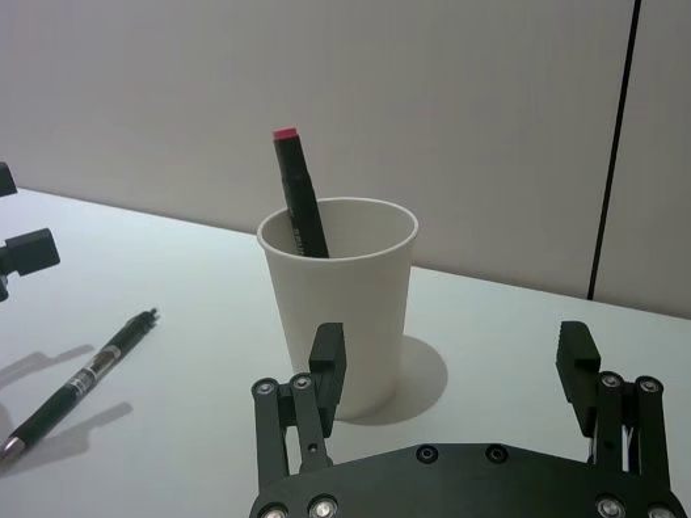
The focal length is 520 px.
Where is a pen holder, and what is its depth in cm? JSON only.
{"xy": [357, 287], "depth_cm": 25.7}
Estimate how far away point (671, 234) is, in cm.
39.3
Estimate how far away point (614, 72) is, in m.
0.36
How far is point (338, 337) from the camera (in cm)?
16.1
